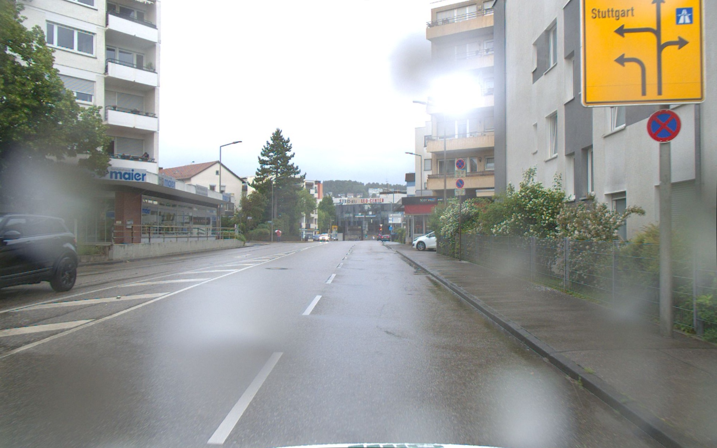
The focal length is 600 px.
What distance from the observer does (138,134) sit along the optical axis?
3969 centimetres

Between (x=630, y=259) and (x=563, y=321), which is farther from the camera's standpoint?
(x=630, y=259)

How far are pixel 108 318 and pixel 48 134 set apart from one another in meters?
14.3

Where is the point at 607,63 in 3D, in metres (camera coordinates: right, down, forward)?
(3.13, -1.92, 7.76)

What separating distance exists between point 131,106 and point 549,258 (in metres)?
33.3

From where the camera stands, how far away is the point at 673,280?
831 cm

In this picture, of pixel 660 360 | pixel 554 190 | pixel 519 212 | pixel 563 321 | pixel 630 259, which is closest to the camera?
pixel 660 360

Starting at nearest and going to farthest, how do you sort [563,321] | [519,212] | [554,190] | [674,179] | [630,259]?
[563,321]
[630,259]
[674,179]
[519,212]
[554,190]

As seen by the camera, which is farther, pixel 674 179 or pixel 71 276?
pixel 71 276

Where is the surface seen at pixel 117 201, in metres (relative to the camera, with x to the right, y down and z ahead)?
(-13.27, -0.98, 32.33)

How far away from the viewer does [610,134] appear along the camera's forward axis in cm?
1524

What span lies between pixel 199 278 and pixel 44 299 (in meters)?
4.88

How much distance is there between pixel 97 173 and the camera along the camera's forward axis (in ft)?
97.8

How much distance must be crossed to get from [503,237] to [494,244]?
1454 millimetres

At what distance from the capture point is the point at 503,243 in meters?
18.6

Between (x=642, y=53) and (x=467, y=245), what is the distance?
58.9 feet

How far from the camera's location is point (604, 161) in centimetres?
1577

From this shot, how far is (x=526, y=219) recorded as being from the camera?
17.4 meters

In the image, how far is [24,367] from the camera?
6303 mm

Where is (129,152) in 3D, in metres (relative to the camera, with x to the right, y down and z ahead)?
(-15.36, -4.21, 39.45)

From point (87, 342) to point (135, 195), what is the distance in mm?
27764

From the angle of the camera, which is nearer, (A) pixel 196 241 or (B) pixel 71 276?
(B) pixel 71 276

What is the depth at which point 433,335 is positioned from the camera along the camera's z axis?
8370mm
